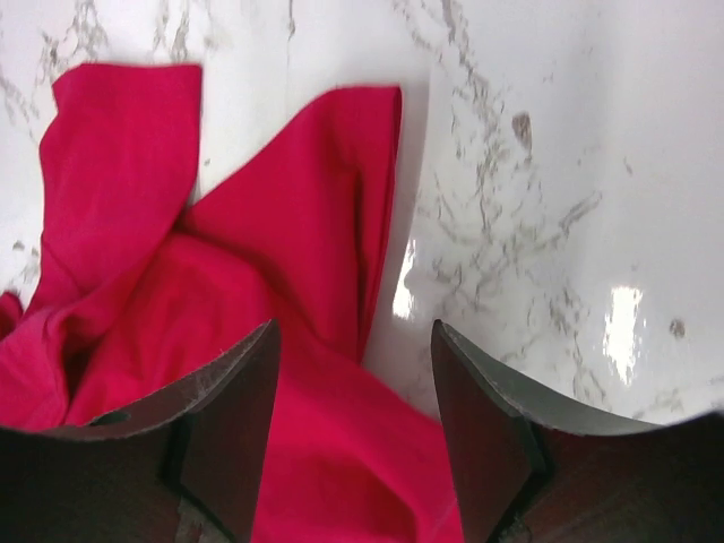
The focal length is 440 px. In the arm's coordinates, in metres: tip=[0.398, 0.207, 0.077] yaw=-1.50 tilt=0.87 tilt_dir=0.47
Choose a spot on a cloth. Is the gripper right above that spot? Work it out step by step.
Cloth: pixel (154, 283)
Spot straight below the gripper: (411, 307)
Gap right in the picture ~ -0.150 m
Gap up in the picture ~ 0.008 m
Picture right, in the arm's axes = (cos(yaw), sin(yaw)) = (cos(-1.50), sin(-1.50)) = (0.071, -0.997)
Picture up, in the arm's axes = (-sin(yaw), cos(yaw)) = (0.997, 0.071)
Move = gap right * picture right + gap up * picture up = -0.150 * (0.071, -0.997) + 0.008 * (0.997, 0.071) = (-0.003, 0.150) m
Goal = tip + move = (0.398, 0.207) + (-0.003, 0.150) = (0.395, 0.357) m
Distance to move = sqrt((-0.003)**2 + 0.150**2) = 0.150 m
Lined up (within 0.02 m)? 0.150 >= 0.02, so no
